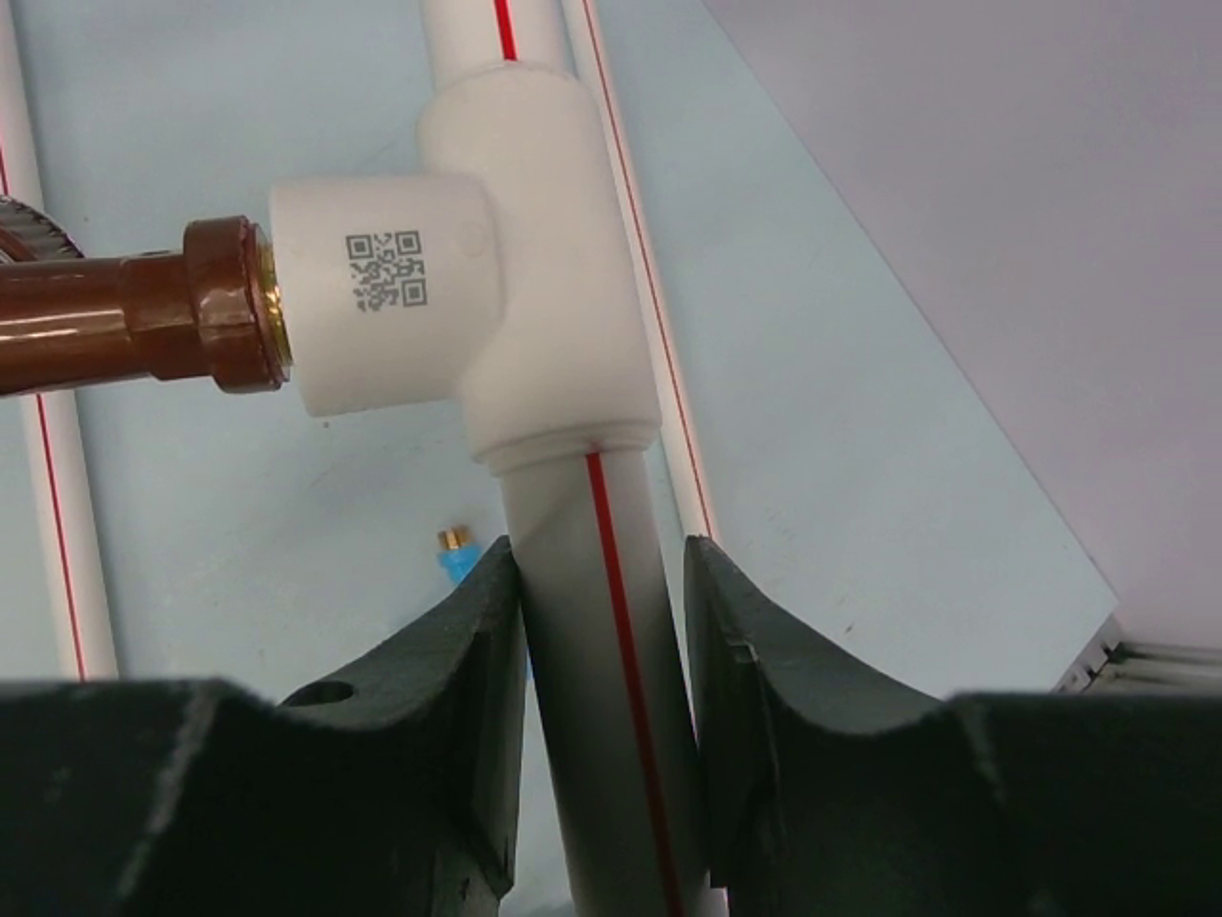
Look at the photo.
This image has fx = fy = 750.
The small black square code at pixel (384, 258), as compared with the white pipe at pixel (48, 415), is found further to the right in the image.
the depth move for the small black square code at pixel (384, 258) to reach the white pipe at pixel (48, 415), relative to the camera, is farther
